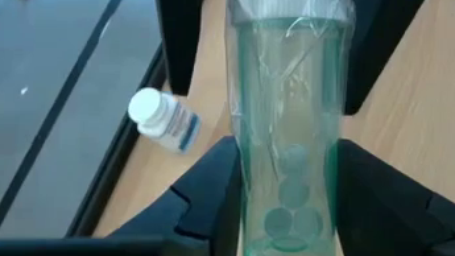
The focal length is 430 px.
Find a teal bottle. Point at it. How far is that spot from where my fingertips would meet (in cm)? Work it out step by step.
Where the fingertips would meet: at (289, 164), depth ≈ 11.0 cm
Teal bottle: at (285, 124), depth ≈ 9.1 cm
Ahead = object depth - fingertip depth = 9.1 - 11.0 = -1.9 cm
Right of the fingertips ≈ -0.3 cm
Down from the fingertips ≈ -1.2 cm
Straight-line distance = √(ahead² + right² + down²) = √((-1.9)² + (-0.3)² + (-1.2)²) = 2.3 cm
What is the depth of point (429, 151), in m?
0.353
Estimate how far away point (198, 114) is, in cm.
51.7
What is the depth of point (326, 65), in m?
0.092
